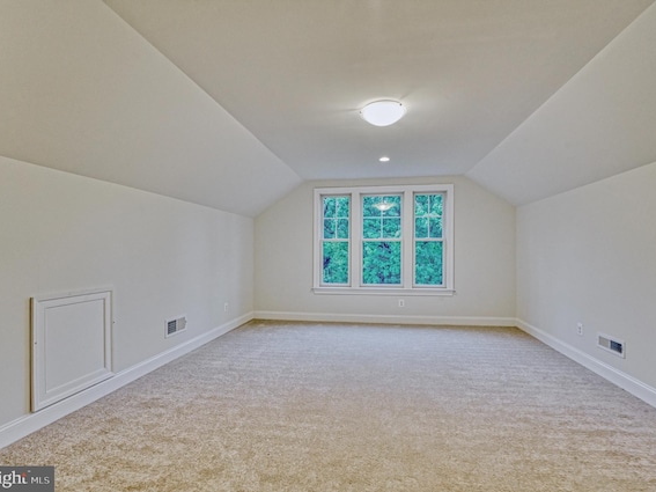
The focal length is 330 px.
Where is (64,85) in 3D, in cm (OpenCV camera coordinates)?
(-143, -88, 189)

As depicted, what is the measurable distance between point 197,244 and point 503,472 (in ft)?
12.5

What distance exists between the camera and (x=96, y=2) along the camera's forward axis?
5.24ft

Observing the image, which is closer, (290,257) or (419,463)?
(419,463)

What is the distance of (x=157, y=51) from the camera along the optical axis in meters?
2.00

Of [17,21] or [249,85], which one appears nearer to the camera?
[17,21]

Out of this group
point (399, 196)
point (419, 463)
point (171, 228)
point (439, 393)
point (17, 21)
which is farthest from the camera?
point (399, 196)

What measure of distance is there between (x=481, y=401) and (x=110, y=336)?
318cm

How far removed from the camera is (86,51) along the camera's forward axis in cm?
177

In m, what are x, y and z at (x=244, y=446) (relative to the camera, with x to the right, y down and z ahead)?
(-0.51, 1.24, 2.08)

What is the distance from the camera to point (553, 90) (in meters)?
2.35

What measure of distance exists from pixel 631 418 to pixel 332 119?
3.31m

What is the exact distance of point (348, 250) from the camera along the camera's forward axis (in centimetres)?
571

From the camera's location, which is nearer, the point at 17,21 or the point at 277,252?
the point at 17,21

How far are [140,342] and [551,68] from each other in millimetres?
4073

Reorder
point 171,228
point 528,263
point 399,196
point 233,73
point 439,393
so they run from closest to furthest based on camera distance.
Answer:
point 233,73
point 439,393
point 171,228
point 528,263
point 399,196

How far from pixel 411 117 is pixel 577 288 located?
2.65m

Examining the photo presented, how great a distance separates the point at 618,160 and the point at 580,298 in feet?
5.07

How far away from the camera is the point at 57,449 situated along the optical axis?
2.10 metres

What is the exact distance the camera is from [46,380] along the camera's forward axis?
2.41 metres

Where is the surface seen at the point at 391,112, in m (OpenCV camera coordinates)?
(0.52, -1.07, 2.64)

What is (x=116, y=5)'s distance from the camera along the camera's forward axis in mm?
1624

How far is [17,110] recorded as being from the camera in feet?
6.20
